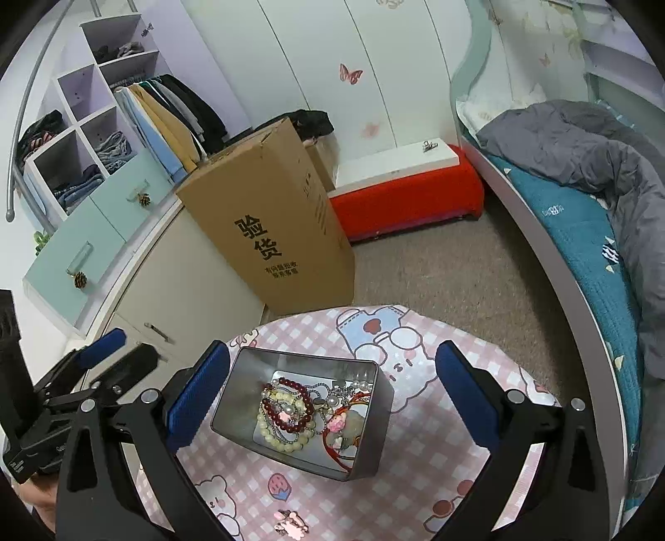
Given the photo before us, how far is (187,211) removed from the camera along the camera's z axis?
90.5 cm

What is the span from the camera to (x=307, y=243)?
0.987 m

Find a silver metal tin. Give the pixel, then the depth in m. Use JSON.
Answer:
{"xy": [376, 433], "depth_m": 0.170}

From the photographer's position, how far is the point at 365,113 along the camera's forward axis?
1198mm

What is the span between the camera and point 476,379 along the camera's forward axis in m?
0.072

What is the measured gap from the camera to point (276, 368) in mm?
274

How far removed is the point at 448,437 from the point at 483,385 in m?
0.153

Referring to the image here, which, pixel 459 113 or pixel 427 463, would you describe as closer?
pixel 427 463

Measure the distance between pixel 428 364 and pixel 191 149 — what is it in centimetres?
119.9

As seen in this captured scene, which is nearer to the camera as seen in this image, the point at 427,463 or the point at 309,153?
the point at 427,463

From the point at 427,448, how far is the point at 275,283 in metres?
1.042

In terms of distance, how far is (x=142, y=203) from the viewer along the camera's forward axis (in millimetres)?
776

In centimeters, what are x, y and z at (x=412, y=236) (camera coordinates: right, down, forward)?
(44.3, -18.9, 136.0)

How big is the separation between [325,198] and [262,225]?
1.088ft

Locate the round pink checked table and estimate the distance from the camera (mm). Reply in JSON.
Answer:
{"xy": [420, 458], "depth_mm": 167}

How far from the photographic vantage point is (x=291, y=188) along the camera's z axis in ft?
2.657

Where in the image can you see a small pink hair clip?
(291, 520)

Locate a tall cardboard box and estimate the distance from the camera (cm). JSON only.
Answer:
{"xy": [274, 221], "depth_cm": 90.5}

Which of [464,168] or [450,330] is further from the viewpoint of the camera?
[464,168]

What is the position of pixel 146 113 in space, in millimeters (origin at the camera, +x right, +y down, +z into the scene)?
(-788, -668, 717)

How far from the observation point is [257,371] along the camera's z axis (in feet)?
0.832
